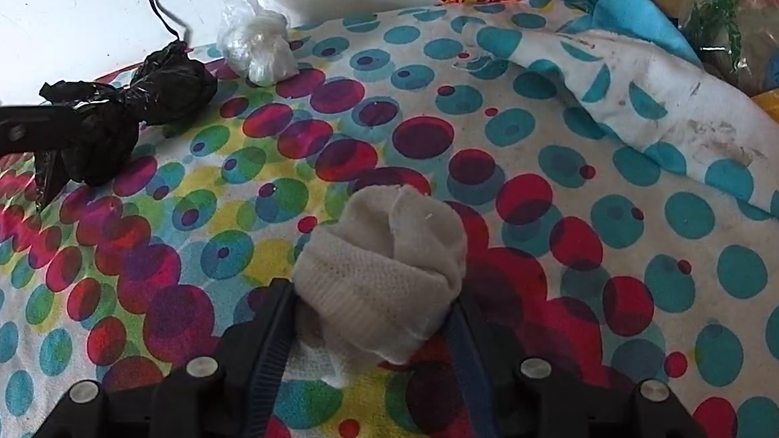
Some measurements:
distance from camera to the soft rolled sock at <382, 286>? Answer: About 99 millimetres
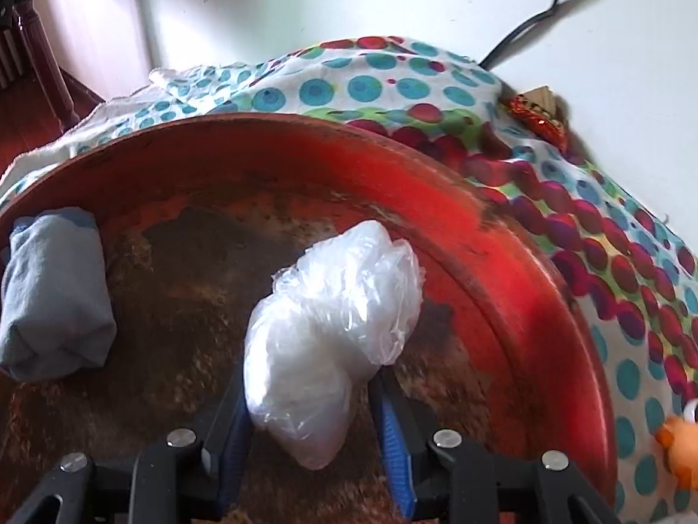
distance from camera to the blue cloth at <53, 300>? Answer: About 118 millimetres
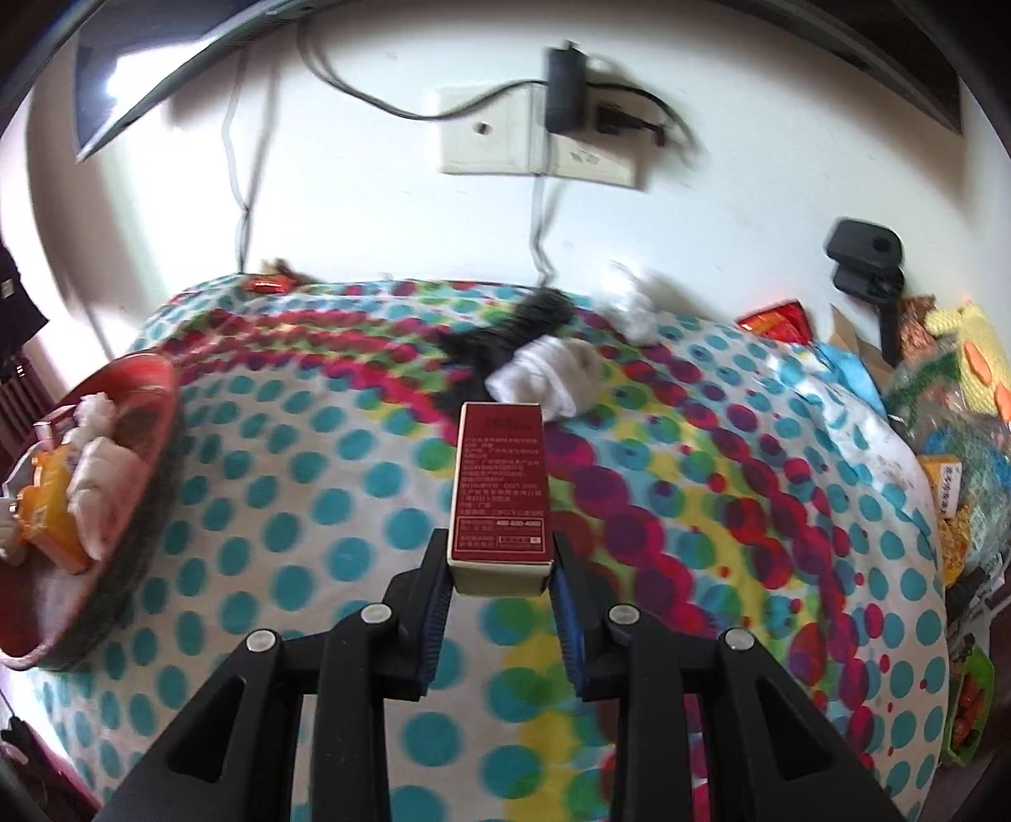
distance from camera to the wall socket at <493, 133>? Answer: About 251 millimetres
